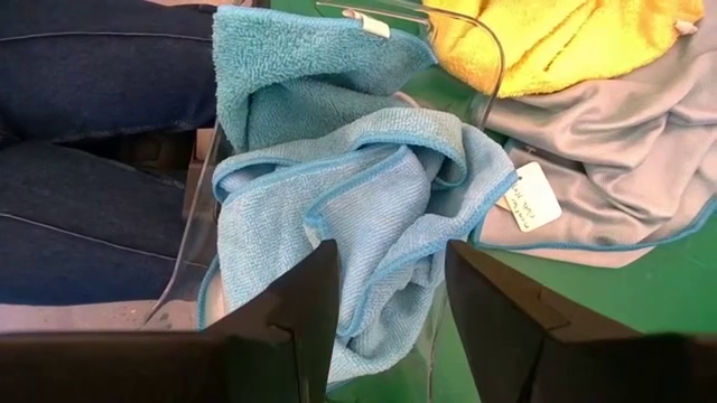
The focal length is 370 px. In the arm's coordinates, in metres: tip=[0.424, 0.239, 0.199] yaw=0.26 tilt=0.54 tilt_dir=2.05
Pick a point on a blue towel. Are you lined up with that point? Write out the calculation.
Blue towel: at (366, 174)
Going straight down, the gripper lands at: (397, 263)
Gap right in the image ≈ -0.017 m
Gap up in the image ≈ 0.050 m
Image right, in the arm's axes = (cos(yaw), sin(yaw)) = (cos(0.26), sin(0.26)) = (0.966, 0.257)
Image up, in the arm's axes = (-sin(yaw), cos(yaw)) = (-0.257, 0.966)
Move = gap right · image right + gap up · image up = -0.017 · (0.966, 0.257) + 0.050 · (-0.257, 0.966) = (-0.029, 0.044) m
Goal = tip + move = (0.424, 0.239) + (-0.029, 0.044) = (0.395, 0.283) m
Length of the move = √((-0.029)² + 0.044²) = 0.053 m
Lined up (within 0.02 m)? 0.053 ≥ 0.02, so no
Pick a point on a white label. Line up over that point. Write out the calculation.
White label: at (529, 199)
Going straight down, the gripper lands at: (397, 263)
Gap right in the image ≈ 0.105 m
Gap up in the image ≈ 0.051 m
Image right, in the arm's axes = (cos(yaw), sin(yaw)) = (cos(0.26), sin(0.26)) = (0.966, 0.257)
Image up, in the arm's axes = (-sin(yaw), cos(yaw)) = (-0.257, 0.966)
Move = gap right · image right + gap up · image up = 0.105 · (0.966, 0.257) + 0.051 · (-0.257, 0.966) = (0.088, 0.076) m
Goal = tip + move = (0.424, 0.239) + (0.088, 0.076) = (0.512, 0.315) m
Length of the move = √(0.088² + 0.076²) = 0.116 m
Lined up before moving (within 0.02 m)? 0.116 ≥ 0.02, so no
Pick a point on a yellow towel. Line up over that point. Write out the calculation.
Yellow towel: at (574, 40)
Going straight down, the gripper lands at: (397, 263)
Gap right in the image ≈ 0.137 m
Gap up in the image ≈ 0.169 m
Image right, in the arm's axes = (cos(yaw), sin(yaw)) = (cos(0.26), sin(0.26)) = (0.966, 0.257)
Image up, in the arm's axes = (-sin(yaw), cos(yaw)) = (-0.257, 0.966)
Move = gap right · image right + gap up · image up = 0.137 · (0.966, 0.257) + 0.169 · (-0.257, 0.966) = (0.089, 0.198) m
Goal = tip + move = (0.424, 0.239) + (0.089, 0.198) = (0.513, 0.437) m
Length of the move = √(0.089² + 0.198²) = 0.217 m
Lined up before moving (within 0.02 m)? 0.217 ≥ 0.02, so no
